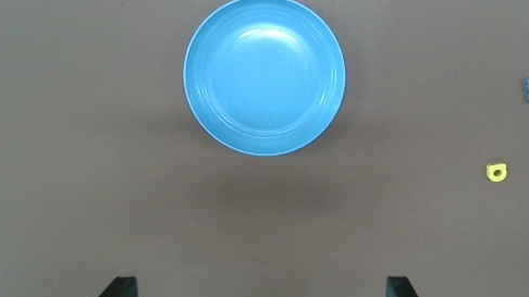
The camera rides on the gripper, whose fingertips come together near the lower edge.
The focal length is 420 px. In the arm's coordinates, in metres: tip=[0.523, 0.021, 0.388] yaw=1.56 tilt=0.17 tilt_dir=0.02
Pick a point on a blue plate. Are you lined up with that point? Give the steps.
Blue plate: at (262, 59)
Spot straight below the gripper: (279, 99)
Error right in the picture ≈ -0.019 m
Error up in the picture ≈ 0.051 m
Picture right, in the arm's axes = (cos(yaw), sin(yaw)) = (cos(1.56), sin(1.56)) = (0.011, 1.000)
Picture up, in the arm's axes = (-sin(yaw), cos(yaw)) = (-1.000, 0.011)
Move = error right × picture right + error up × picture up = -0.019 × (0.011, 1.000) + 0.051 × (-1.000, 0.011) = (-0.051, -0.018) m
Target = tip + move = (0.523, 0.021) + (-0.051, -0.018) = (0.472, 0.003) m
Length of the move = √((-0.051)² + (-0.018)²) = 0.054 m
Lined up (within 0.02 m)? 0.054 ≥ 0.02, so no
